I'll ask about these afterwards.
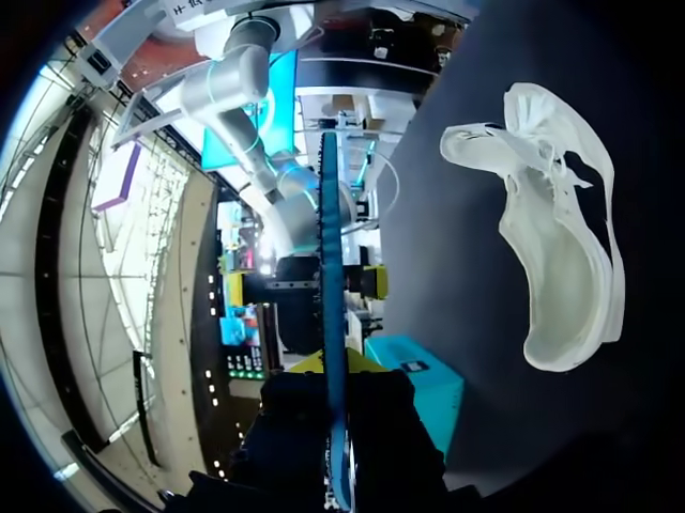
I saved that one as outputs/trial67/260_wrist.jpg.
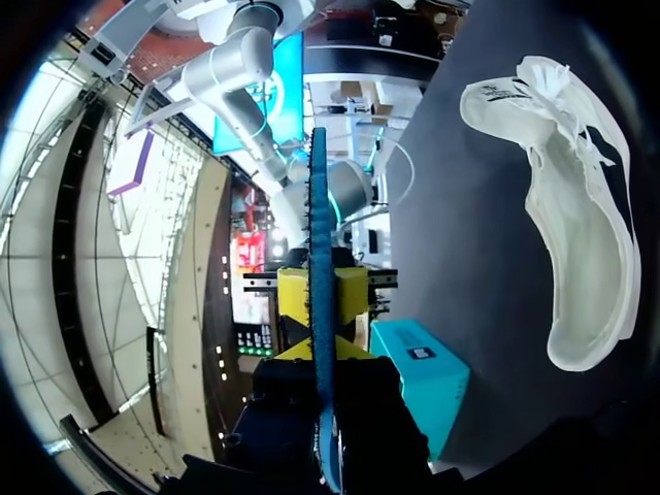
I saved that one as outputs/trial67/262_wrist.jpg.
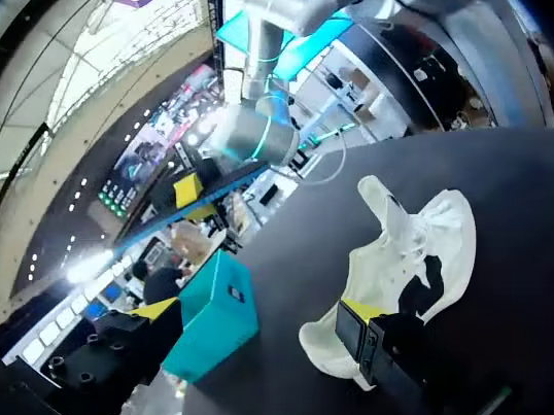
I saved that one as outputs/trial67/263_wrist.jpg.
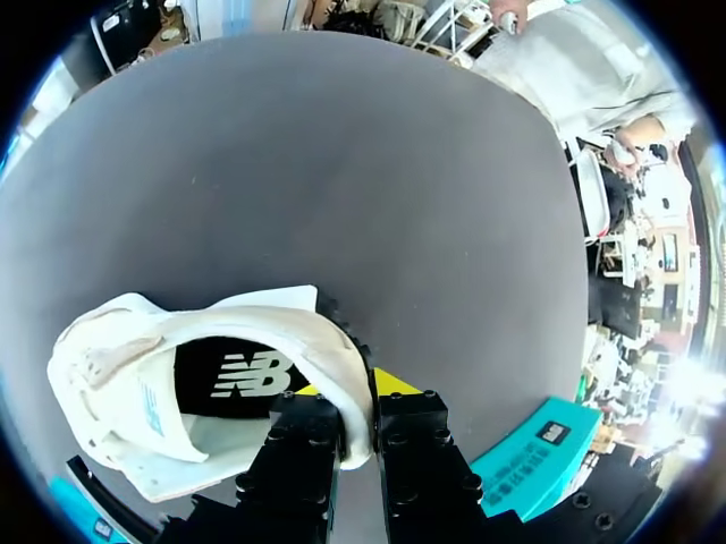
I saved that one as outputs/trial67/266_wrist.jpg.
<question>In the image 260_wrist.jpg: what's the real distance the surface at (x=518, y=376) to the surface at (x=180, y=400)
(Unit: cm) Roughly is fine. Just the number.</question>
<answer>672</answer>
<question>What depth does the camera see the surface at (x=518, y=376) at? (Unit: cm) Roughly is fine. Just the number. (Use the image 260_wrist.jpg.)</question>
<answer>21</answer>
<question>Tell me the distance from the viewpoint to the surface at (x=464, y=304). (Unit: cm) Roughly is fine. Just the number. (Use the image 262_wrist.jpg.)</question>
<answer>36</answer>
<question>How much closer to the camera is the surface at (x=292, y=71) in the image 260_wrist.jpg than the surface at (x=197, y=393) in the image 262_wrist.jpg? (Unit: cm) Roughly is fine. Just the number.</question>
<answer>309</answer>
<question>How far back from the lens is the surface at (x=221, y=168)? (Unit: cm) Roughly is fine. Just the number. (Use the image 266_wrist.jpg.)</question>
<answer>16</answer>
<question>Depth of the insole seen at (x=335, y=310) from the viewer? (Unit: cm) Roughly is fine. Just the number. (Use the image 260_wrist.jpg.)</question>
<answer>7</answer>
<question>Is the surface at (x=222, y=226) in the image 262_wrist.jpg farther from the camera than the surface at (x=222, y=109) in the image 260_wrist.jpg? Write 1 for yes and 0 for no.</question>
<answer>1</answer>
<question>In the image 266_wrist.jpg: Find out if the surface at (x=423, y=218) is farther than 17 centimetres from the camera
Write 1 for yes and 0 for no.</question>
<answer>1</answer>
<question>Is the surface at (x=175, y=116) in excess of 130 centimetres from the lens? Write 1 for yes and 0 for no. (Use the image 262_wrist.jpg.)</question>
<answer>1</answer>
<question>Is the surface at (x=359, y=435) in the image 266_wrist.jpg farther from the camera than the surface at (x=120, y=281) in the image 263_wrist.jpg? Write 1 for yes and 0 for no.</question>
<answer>0</answer>
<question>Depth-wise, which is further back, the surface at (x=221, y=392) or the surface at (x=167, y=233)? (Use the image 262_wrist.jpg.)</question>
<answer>surface at (x=221, y=392)</answer>
